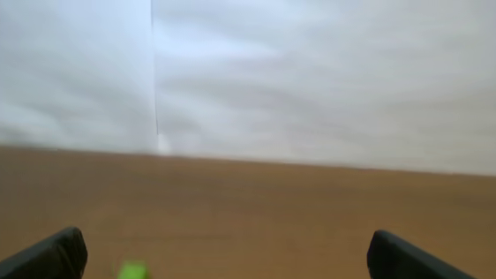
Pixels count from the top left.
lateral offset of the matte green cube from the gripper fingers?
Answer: Left by 10.5cm
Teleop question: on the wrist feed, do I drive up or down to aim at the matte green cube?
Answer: Down
